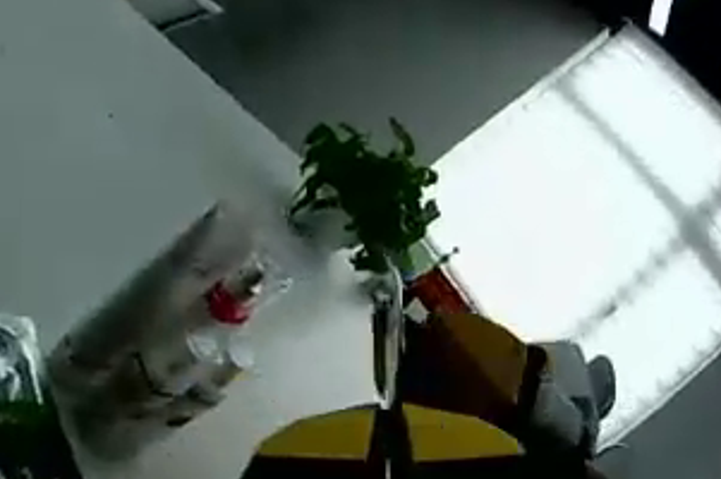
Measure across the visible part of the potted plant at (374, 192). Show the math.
True span ≈ 36.1 cm
Edge pixels: (304, 143), (426, 229)
Span in the image = √((426 - 304)² + (229 - 143)²) = 149 px
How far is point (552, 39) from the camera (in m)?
2.822
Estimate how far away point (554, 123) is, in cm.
267.9
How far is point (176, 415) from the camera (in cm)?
28.4
